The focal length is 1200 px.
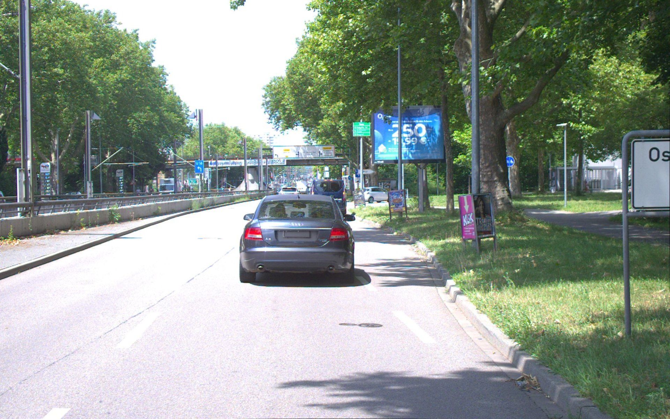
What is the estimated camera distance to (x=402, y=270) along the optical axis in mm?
23525

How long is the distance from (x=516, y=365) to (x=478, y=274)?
8.60m

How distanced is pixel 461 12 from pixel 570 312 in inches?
1402

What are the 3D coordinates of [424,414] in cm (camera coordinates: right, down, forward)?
(64, 145, 837)

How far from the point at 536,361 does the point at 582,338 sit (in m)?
1.16

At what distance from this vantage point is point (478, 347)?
39.0 ft

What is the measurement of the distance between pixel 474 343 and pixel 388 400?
3.47 m

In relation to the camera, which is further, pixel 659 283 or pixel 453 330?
pixel 659 283

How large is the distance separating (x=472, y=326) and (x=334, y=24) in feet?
131

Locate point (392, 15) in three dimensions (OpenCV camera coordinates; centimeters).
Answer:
(217, -692, 4395)

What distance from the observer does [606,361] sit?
373 inches

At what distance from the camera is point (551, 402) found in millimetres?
8966

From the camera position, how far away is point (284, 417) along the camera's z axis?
26.9ft

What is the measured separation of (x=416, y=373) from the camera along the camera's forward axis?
403 inches

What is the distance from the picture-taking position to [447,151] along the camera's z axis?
5870 centimetres

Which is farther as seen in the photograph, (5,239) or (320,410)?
(5,239)

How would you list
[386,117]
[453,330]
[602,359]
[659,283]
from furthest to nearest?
[386,117] → [659,283] → [453,330] → [602,359]

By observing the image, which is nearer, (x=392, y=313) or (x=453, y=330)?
(x=453, y=330)

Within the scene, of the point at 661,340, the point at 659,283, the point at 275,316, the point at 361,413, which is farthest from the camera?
the point at 659,283

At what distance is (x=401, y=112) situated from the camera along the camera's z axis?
180 ft

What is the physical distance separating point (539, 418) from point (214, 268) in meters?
15.5

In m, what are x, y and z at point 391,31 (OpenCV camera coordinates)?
(2.18, -6.37, 44.11)

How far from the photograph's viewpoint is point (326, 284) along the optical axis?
19696 mm
